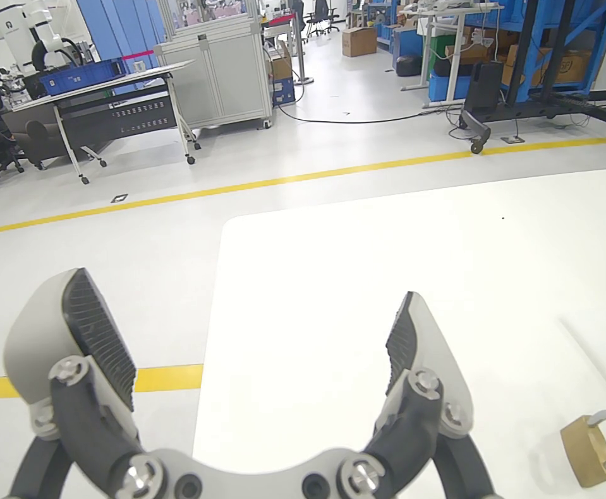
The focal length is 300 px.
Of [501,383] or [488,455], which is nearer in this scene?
[488,455]

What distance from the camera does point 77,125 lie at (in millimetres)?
2535

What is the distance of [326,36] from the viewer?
7.52 m

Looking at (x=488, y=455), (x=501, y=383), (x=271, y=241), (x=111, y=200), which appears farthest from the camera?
(x=111, y=200)

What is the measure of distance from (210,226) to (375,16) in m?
6.89

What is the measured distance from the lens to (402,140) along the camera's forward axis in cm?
260.1

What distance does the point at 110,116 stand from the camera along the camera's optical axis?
100.26 inches

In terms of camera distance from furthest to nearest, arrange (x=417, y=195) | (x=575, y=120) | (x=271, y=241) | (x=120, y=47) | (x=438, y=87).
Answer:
(x=120, y=47) → (x=438, y=87) → (x=575, y=120) → (x=417, y=195) → (x=271, y=241)

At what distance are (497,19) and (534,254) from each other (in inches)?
132.44

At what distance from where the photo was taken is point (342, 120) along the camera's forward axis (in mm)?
3148

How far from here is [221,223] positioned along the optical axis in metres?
1.89

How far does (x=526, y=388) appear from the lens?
0.28m

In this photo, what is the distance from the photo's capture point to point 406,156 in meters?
2.39

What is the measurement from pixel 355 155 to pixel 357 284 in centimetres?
224.5

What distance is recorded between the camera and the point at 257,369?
0.30 metres

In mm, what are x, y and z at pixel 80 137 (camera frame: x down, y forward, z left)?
(-1059, 2600, 2054)

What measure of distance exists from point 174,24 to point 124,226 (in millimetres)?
1984

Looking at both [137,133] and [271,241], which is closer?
[271,241]

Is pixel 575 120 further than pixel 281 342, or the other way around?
pixel 575 120

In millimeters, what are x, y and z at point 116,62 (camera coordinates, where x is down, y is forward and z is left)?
(-1526, 2328, 1491)

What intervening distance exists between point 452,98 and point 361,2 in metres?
5.45

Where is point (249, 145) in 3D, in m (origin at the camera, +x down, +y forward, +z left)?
(-0.977, 2.892, 0.500)

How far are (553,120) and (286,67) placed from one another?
8.841 feet
